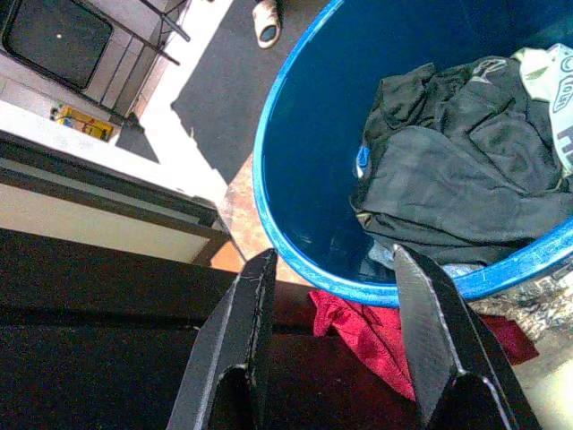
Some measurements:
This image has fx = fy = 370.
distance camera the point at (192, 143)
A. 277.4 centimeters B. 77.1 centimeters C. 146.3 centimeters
C. 146.3 centimeters
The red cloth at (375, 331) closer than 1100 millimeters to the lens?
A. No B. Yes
B. Yes
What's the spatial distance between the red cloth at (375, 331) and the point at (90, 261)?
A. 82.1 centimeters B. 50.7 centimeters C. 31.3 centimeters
C. 31.3 centimeters
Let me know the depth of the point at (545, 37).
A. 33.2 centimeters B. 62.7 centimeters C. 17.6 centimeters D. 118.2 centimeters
A. 33.2 centimeters
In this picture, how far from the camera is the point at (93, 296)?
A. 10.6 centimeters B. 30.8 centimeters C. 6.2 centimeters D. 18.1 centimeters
B. 30.8 centimeters
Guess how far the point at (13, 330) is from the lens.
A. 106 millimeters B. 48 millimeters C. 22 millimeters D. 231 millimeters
D. 231 millimeters
